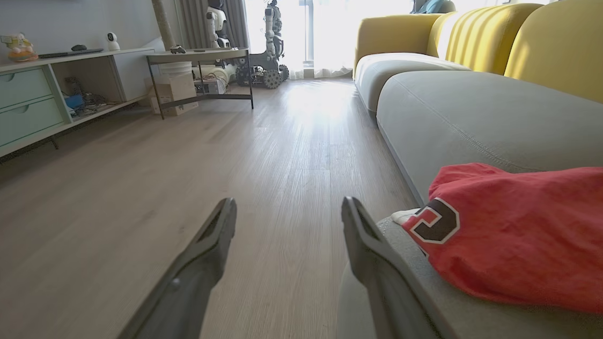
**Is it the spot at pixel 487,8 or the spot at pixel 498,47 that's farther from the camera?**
The spot at pixel 487,8 is the farther one.

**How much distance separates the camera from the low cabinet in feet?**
Roughly 3.8 feet from the viewpoint.

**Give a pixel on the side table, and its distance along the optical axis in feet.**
201,58, 6.4 feet

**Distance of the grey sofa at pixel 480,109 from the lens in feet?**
2.4 feet, roughly.

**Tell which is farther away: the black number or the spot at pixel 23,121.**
The spot at pixel 23,121 sits farther back.

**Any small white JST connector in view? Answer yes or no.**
No.

